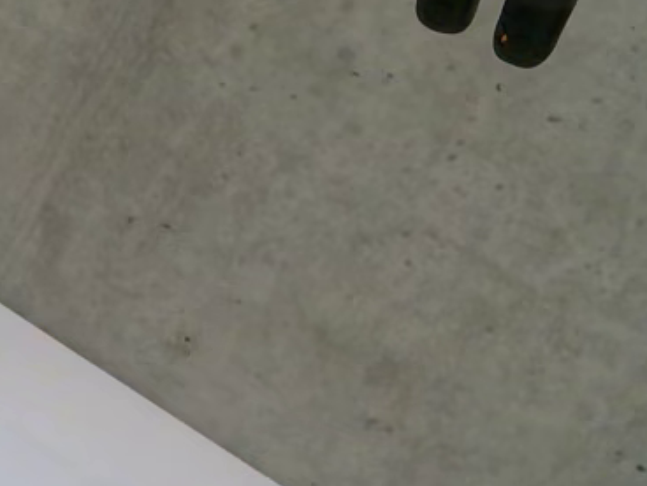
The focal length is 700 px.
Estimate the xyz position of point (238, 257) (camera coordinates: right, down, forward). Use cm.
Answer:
(-8.6, 1.5, 69.2)

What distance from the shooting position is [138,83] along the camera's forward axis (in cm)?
67.4

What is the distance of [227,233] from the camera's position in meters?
0.689

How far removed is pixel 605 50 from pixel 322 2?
25.9 cm

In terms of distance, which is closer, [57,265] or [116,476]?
[116,476]

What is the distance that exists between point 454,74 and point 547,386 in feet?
1.008

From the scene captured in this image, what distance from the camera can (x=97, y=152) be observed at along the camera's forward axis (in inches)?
26.96

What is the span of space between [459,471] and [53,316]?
1.449 ft

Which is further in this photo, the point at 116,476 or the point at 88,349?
the point at 88,349

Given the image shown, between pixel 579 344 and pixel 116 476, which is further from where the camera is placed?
pixel 579 344

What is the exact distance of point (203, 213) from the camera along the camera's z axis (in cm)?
68.8

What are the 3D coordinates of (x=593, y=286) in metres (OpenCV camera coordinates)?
(0.247, 0.039, 0.678)

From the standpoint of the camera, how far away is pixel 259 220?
0.686m

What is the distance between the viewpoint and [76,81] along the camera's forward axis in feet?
2.220

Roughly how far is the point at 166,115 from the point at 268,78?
0.108 meters

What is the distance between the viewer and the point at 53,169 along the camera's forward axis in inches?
27.15

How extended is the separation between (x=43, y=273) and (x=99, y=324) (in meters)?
0.081

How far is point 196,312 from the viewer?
70.1 cm

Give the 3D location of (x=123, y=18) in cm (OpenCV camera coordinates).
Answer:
(-19.9, -22.5, 66.7)

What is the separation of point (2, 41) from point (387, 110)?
39.9cm

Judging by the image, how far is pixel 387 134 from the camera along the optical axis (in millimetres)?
670
